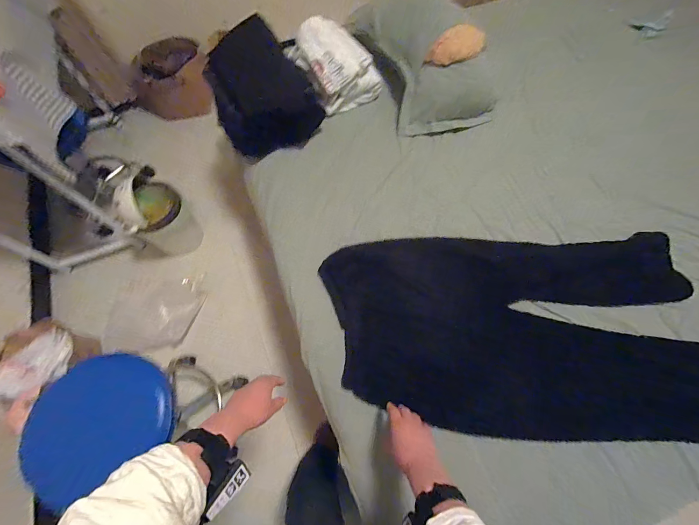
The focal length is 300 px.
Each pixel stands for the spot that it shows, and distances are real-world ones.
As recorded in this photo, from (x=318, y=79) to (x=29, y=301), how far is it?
145.7 cm

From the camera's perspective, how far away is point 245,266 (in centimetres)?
140.4

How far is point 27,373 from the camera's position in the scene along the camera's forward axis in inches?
38.59

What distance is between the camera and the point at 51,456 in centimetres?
68.1

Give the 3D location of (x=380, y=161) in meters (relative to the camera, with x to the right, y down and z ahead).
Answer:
(0.107, -0.344, 1.037)

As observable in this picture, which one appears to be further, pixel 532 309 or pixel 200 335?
pixel 200 335

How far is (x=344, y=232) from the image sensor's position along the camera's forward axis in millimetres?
928

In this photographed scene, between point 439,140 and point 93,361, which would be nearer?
point 93,361

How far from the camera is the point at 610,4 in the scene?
143.1 centimetres

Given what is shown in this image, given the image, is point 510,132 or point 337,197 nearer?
point 337,197

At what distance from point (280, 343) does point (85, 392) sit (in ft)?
2.153

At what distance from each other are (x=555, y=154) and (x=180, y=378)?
5.280 feet

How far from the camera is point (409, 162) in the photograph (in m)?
1.034

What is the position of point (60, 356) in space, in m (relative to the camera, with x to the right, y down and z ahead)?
(-0.997, 0.325, 1.048)

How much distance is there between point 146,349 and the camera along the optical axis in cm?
122.1

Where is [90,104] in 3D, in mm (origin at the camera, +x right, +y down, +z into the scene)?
(-1427, -873, 1674)

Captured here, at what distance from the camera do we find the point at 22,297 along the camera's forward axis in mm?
1232

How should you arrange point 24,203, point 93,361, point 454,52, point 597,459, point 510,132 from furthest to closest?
point 24,203 > point 510,132 > point 454,52 > point 93,361 > point 597,459

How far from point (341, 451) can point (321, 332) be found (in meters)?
0.276

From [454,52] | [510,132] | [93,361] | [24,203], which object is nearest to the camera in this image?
[93,361]

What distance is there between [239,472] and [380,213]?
0.757 meters

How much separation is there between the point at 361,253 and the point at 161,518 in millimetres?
669

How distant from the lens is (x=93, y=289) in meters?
1.359
